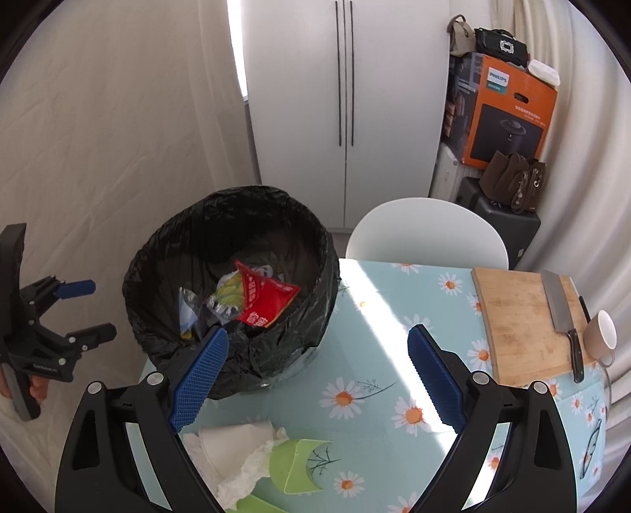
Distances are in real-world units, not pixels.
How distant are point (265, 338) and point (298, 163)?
4.142ft

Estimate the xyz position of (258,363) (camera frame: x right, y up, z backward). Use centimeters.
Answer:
(-4.7, -8.4, -18.6)

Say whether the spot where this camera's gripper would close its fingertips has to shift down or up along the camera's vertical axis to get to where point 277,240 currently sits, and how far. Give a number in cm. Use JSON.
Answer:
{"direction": "up", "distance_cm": 7.1}

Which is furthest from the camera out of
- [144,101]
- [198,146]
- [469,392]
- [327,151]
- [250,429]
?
[327,151]

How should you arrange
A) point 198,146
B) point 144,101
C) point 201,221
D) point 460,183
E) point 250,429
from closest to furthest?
point 250,429, point 201,221, point 144,101, point 198,146, point 460,183

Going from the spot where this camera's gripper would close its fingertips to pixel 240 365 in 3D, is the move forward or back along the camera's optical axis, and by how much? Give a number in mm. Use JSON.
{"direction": "forward", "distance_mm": 38}

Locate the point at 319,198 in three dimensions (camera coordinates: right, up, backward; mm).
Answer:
(27, 388, -1438)

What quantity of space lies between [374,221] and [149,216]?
0.60m

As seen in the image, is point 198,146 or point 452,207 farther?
point 198,146

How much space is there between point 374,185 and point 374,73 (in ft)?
2.09

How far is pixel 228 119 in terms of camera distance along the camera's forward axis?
0.89m

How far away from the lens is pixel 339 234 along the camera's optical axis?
162.6 centimetres

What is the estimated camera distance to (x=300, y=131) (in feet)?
3.72

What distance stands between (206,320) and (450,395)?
297 millimetres

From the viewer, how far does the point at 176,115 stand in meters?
0.57

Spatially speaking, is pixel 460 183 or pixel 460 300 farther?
pixel 460 183

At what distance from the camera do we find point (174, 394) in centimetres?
6.3

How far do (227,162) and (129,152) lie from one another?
1.787 feet

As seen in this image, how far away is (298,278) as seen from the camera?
1.217 feet

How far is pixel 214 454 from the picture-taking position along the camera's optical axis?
193mm

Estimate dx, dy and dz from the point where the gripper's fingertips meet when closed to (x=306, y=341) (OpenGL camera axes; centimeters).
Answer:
(-0.9, -3.6, -8.4)

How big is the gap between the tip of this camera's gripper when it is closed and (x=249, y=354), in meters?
0.07

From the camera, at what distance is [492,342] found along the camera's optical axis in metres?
0.31

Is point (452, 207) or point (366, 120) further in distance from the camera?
point (366, 120)

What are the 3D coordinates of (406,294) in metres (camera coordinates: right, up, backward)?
(0.163, -0.058, -0.409)

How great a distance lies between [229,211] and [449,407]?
34.4 centimetres

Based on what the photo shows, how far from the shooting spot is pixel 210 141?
788 mm
